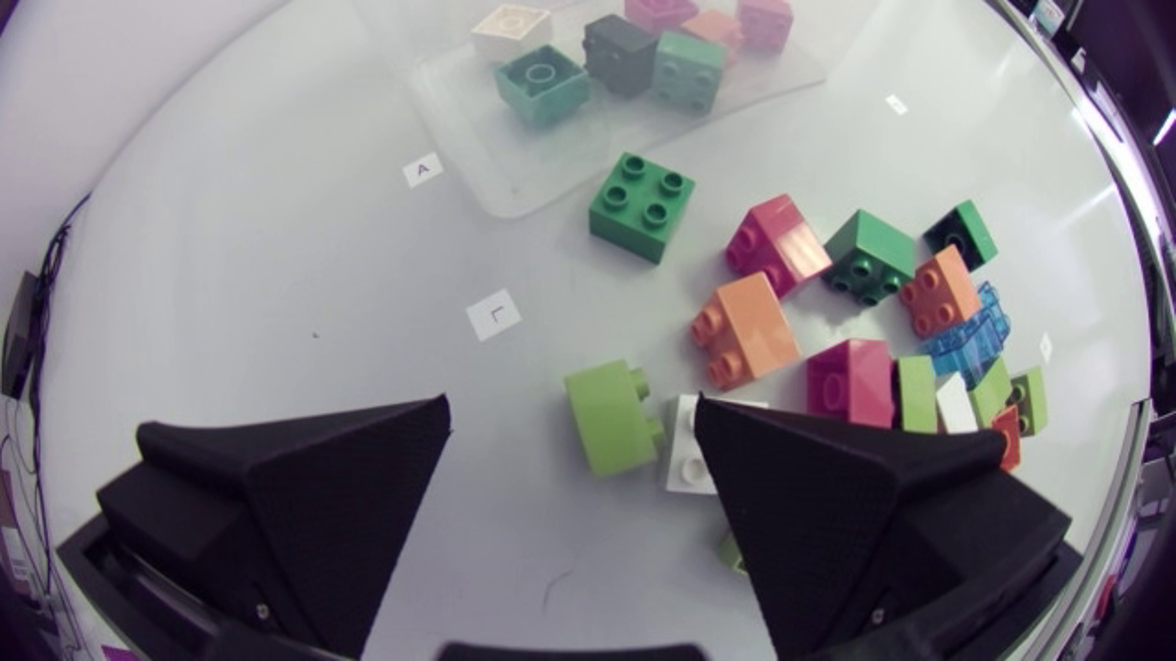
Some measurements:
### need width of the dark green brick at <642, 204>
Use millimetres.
31

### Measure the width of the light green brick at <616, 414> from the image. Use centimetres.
2.0

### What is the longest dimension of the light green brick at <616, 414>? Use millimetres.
31

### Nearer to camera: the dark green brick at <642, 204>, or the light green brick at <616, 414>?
light green brick

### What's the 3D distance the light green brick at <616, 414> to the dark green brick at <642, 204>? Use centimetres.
7.8

